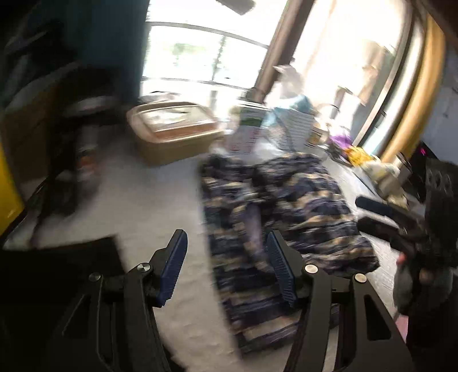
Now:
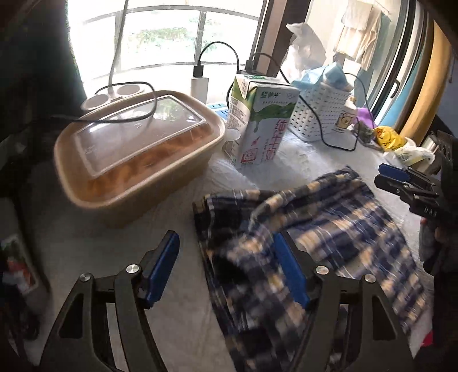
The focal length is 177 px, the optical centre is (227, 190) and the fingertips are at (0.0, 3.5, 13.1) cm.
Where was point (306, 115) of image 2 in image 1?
[280, 130]
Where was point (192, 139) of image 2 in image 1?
[204, 129]
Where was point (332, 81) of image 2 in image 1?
[298, 107]
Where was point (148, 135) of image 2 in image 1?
[180, 122]
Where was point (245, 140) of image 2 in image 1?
[234, 136]
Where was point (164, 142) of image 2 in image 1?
[188, 127]
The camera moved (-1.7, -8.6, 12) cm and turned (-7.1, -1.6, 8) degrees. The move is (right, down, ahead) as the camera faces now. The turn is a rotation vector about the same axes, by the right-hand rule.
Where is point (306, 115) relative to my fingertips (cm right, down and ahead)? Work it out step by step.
Match in image 1: (280, 130)
Lens distortion: too large to triangulate
Estimated depth ≈ 25.4 cm
Right of the camera ≈ 13.0 cm
Down from the camera ≈ -12.4 cm
From the fingertips = (right, down, depth) − fingertips = (13.0, -12.4, 25.4) − (0.0, 3.5, 13.1) = (13.0, -15.9, 12.3) cm
Is that point where the fingertips would close? no
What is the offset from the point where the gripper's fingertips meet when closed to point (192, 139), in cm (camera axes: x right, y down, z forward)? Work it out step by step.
Match in image 1: (204, 129)
Lens distortion: too large to triangulate
Estimated depth ≈ 15.1 cm
Right of the camera ≈ -3.1 cm
Down from the camera ≈ -4.5 cm
From the fingertips = (right, down, depth) − fingertips = (-3.1, -4.5, 15.1) − (0.0, 3.5, 13.1) = (-3.1, -8.0, 2.0) cm
Is that point where the fingertips would close? no
